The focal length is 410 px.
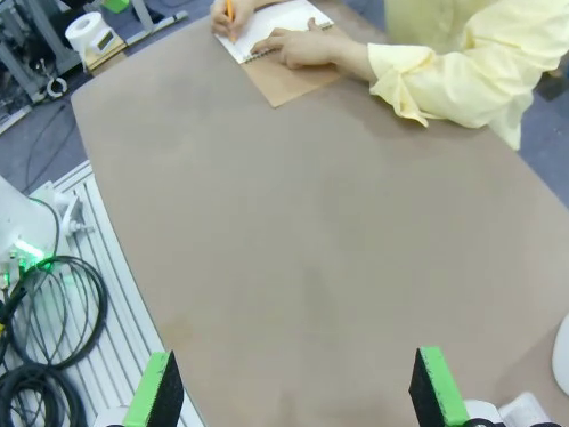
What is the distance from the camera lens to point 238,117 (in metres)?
0.687

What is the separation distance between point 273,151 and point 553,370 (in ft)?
1.686

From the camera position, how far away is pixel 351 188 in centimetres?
59.2

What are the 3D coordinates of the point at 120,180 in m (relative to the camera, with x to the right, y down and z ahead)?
(-0.276, -0.057, 0.661)

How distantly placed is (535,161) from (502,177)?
130.4cm

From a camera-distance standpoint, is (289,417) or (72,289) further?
(72,289)

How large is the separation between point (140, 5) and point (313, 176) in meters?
2.268

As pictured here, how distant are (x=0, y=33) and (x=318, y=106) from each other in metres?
2.049

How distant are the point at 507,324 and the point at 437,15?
0.571m

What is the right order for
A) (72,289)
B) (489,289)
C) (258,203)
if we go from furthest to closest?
(72,289), (258,203), (489,289)

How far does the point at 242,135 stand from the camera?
2.187ft

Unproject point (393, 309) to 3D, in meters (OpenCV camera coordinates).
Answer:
(0.138, 0.121, 0.502)

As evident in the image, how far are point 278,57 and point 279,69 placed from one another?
3.3 cm

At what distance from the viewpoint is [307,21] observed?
784 millimetres

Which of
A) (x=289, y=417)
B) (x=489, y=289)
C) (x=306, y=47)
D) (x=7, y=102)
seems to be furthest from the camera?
(x=7, y=102)

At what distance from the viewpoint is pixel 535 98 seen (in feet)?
5.787

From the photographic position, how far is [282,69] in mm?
728

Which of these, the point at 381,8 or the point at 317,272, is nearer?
the point at 317,272

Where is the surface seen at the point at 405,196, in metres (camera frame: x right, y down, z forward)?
(0.172, -0.025, 0.575)

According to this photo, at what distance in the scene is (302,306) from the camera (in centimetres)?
52.1

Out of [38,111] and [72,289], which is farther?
[38,111]

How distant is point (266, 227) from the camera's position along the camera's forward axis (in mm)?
581

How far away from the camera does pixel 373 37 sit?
747 mm
